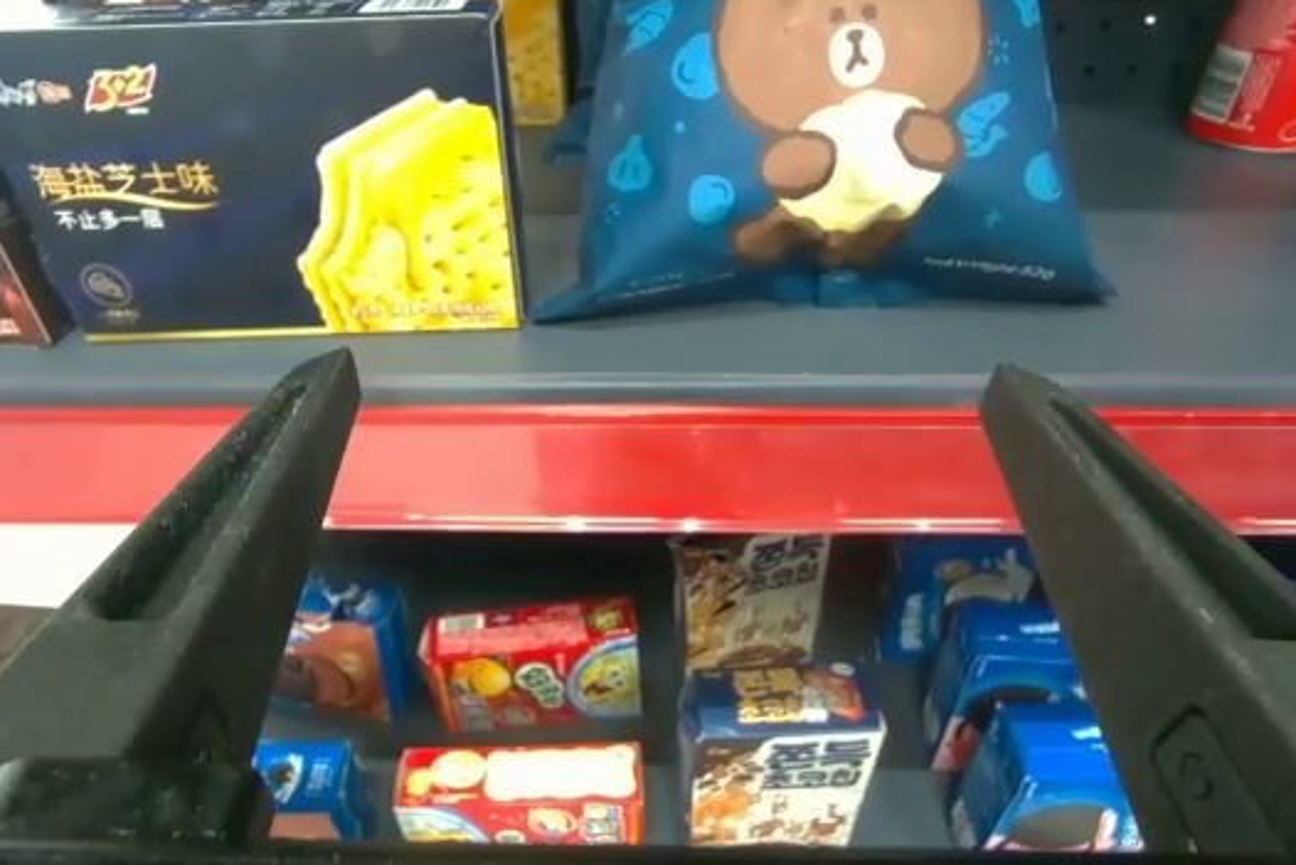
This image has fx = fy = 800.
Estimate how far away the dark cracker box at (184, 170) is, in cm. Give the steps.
Physical size: about 17.0 cm
Opposite edges: (10, 176), (507, 161)
Apparent size = sqrt((507 - 10)^2 + (176 - 161)^2) = 497 px
Depth = focal length * physical size / apparent size = 800 * 17.0 / 497 = 27.4 cm
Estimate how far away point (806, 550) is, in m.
0.59
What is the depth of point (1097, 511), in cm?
9.4
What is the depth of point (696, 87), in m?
0.27
